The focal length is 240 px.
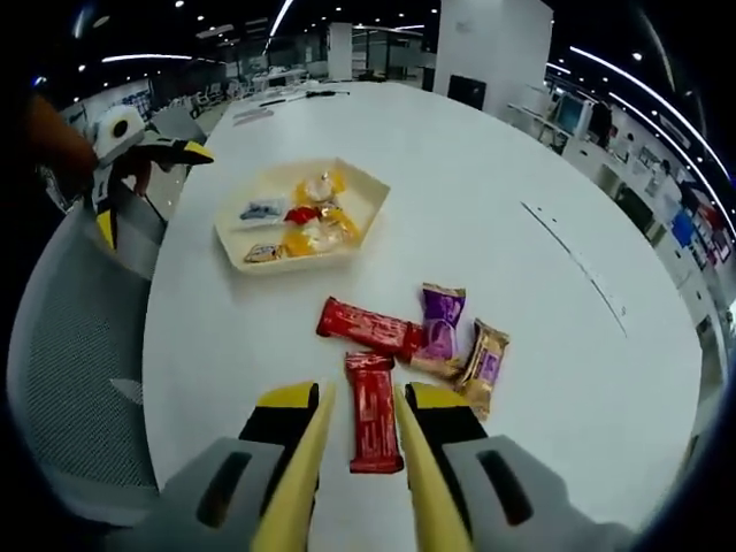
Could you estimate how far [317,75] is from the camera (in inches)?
157.04

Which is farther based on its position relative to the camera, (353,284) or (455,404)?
(353,284)

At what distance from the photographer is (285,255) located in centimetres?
24.6

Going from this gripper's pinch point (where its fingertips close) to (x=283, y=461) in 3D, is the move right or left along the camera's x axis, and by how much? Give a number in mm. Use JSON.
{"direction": "left", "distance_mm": 34}

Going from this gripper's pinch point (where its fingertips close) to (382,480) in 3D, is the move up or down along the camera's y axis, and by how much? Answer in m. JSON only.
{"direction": "down", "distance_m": 0.086}

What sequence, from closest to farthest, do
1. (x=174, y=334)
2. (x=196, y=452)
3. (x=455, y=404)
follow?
(x=455, y=404) → (x=196, y=452) → (x=174, y=334)

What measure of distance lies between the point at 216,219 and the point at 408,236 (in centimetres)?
23.4

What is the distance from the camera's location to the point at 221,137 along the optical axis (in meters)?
0.552

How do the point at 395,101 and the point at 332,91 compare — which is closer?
the point at 395,101

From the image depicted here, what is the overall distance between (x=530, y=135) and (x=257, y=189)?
308.3cm

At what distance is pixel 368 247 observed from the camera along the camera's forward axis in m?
0.261

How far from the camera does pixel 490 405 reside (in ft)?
0.521

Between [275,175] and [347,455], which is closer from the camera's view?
[347,455]

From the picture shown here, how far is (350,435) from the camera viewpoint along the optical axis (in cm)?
14.8

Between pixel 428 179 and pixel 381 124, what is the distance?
0.314 meters

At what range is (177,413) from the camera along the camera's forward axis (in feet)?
0.460

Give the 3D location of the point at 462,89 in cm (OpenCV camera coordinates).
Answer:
(106.2, -204.6, 185.6)

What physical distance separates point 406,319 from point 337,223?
0.125 meters

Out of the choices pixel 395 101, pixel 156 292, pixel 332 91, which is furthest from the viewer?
pixel 332 91

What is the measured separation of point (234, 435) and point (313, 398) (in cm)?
12.2

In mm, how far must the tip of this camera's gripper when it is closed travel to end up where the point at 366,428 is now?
49

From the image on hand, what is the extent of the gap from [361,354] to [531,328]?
174 millimetres

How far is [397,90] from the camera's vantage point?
1.036 m

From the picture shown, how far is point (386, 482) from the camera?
0.411 ft

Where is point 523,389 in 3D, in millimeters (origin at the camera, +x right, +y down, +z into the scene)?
(141, 98, 164)

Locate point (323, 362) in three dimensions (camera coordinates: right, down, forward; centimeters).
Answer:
(-3.2, 6.7, 18.3)

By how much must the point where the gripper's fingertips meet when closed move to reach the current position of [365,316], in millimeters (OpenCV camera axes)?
(-11, -25, 67)
